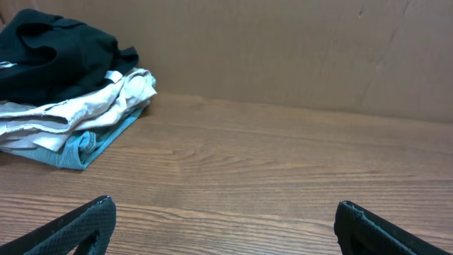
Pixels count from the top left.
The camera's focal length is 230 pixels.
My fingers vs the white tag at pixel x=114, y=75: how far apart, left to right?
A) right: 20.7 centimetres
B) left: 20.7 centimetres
B) left: 20.7 centimetres
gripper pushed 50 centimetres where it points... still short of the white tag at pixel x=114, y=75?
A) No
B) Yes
A) No
